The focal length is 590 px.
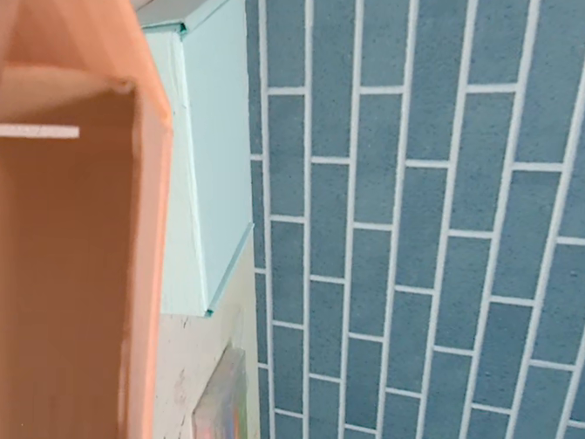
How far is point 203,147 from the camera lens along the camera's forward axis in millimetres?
308

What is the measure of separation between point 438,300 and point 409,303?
0.03 metres

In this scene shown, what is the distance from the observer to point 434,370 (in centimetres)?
69.5

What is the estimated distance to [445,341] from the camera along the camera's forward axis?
676mm

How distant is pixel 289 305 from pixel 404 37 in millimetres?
288

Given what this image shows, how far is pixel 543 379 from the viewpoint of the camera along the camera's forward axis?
67.6 cm

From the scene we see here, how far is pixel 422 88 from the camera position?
569 mm

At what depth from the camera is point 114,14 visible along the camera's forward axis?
0.07 metres

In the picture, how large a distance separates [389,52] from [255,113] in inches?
5.00

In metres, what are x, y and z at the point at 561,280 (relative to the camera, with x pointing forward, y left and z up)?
(0.625, -0.226, -0.053)

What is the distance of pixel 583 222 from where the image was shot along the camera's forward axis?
0.60 m

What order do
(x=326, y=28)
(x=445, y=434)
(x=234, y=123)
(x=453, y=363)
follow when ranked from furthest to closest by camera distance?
(x=445, y=434)
(x=453, y=363)
(x=326, y=28)
(x=234, y=123)

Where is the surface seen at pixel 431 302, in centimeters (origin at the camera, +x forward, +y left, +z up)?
(65.9, -12.8, -7.9)

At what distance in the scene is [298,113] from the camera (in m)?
0.60

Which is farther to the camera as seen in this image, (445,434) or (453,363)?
(445,434)

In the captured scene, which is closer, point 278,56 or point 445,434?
point 278,56

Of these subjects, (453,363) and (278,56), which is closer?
(278,56)

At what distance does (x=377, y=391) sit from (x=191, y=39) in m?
0.53

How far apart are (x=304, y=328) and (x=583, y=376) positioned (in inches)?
10.17

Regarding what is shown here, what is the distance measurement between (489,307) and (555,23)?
249mm

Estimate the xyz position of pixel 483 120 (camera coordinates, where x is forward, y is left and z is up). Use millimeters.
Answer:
(572, -149, 77)

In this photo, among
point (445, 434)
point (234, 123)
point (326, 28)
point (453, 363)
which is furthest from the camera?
point (445, 434)

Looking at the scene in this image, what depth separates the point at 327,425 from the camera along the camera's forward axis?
757 millimetres
